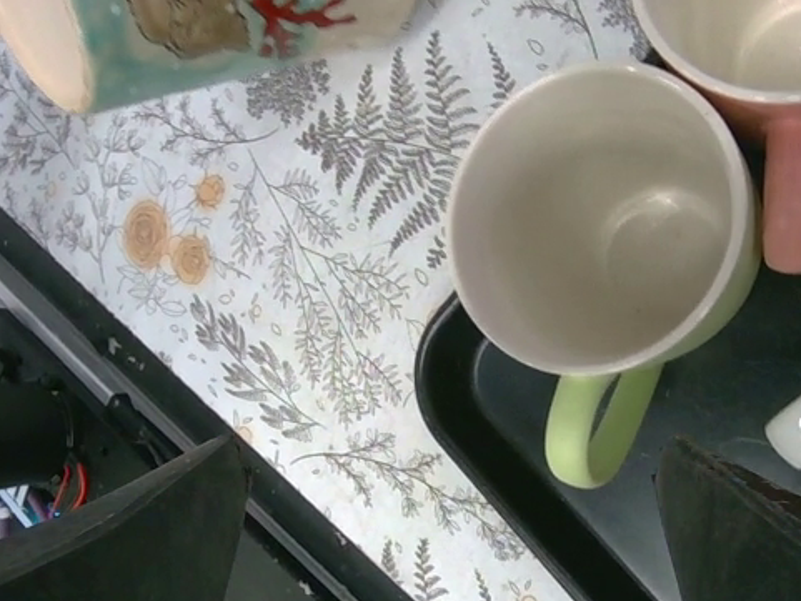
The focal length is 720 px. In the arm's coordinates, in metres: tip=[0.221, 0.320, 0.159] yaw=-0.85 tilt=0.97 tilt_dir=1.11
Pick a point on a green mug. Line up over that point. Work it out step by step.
Green mug: pixel (130, 27)
Where the gripper would land: (563, 423)
Error right in the image ≈ -0.121 m
Error up in the image ≈ 0.121 m
Image right, in the arm's axes = (cos(yaw), sin(yaw)) = (cos(-0.85), sin(-0.85)) = (0.660, -0.751)
Image up, in the arm's axes = (-sin(yaw), cos(yaw)) = (0.751, 0.660)
Move = error right · image right + error up · image up = -0.121 · (0.660, -0.751) + 0.121 · (0.751, 0.660) = (0.011, 0.171) m
Goal = tip + move = (0.221, 0.320) + (0.011, 0.171) = (0.232, 0.491) m
Length of the move = √(0.011² + 0.171²) = 0.171 m
Lined up before moving (within 0.02 m)? 0.171 ≥ 0.02, so no
